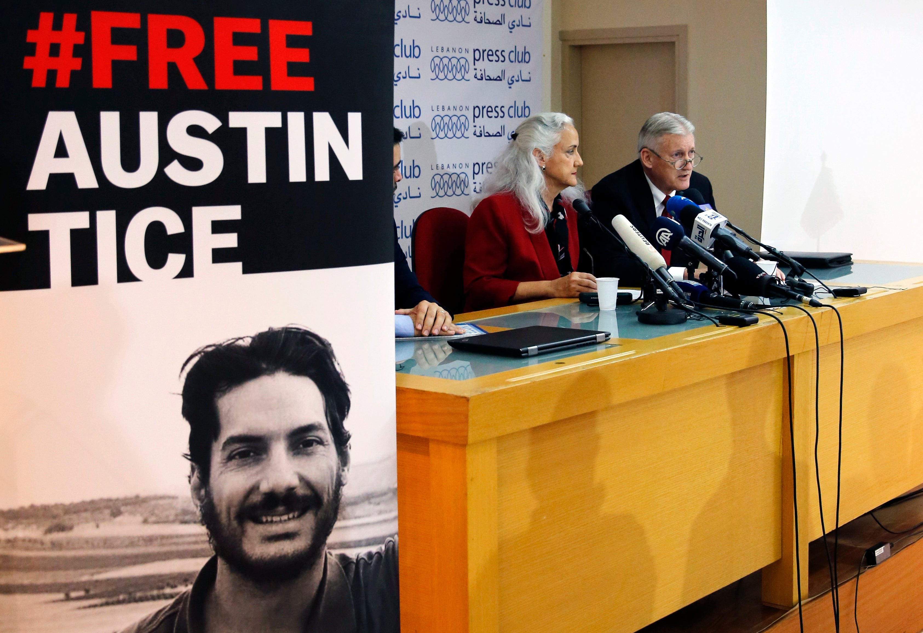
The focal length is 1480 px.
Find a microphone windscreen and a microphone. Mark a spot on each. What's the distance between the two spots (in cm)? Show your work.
Microphone windscreen: pixel (638, 243), depth ≈ 373.1 cm
Microphone: pixel (761, 283), depth ≈ 361.6 cm
Gap across the image ≈ 30.6 cm
Depth gap = 373.1 - 361.6 = 11.5 cm
Distance = √(gap across the image² + depth gap²) = √(30.6² + 11.5²) = 32.7 cm
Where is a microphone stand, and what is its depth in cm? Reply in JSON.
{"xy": [652, 280], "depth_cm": 376.7}
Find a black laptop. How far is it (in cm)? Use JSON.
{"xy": [529, 340], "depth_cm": 318.6}
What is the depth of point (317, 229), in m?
2.637
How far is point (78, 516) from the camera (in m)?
2.504
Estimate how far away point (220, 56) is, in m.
2.538
